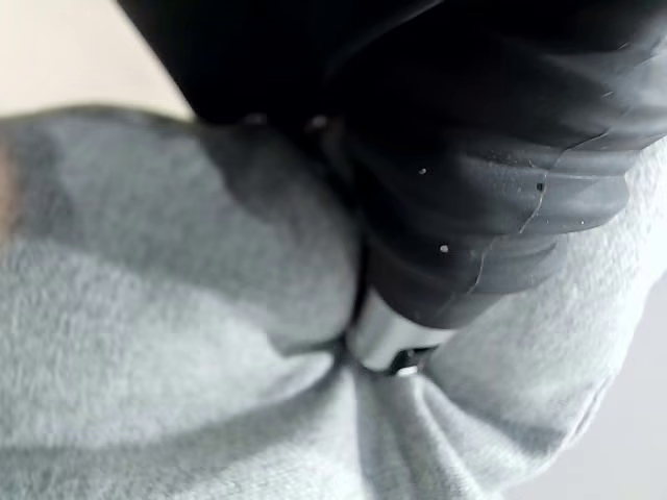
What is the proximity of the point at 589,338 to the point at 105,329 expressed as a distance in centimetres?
11.1

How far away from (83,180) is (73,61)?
4.50 inches

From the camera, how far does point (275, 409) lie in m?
0.08

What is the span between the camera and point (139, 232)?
0.06 meters

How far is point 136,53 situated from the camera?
0.13 meters

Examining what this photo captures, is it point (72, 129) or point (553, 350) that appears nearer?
point (72, 129)

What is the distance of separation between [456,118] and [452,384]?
7.1 cm

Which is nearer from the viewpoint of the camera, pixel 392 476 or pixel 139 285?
pixel 139 285

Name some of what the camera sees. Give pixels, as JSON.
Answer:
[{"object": "bunched grey cloth", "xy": [156, 314]}]

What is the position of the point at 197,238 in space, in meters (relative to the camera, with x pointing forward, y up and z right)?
(0.064, 0.006, -0.028)

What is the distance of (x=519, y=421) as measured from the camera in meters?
0.10

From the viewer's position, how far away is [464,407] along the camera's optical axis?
0.311ft

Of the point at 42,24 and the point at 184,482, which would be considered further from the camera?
the point at 42,24

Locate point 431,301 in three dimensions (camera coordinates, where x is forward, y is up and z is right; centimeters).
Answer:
(6.3, -0.6, 1.8)

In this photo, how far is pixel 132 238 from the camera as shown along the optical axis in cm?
6.3

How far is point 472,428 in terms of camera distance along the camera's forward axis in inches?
3.70

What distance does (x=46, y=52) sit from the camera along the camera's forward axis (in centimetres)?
12.7

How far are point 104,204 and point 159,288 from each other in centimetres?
1.9
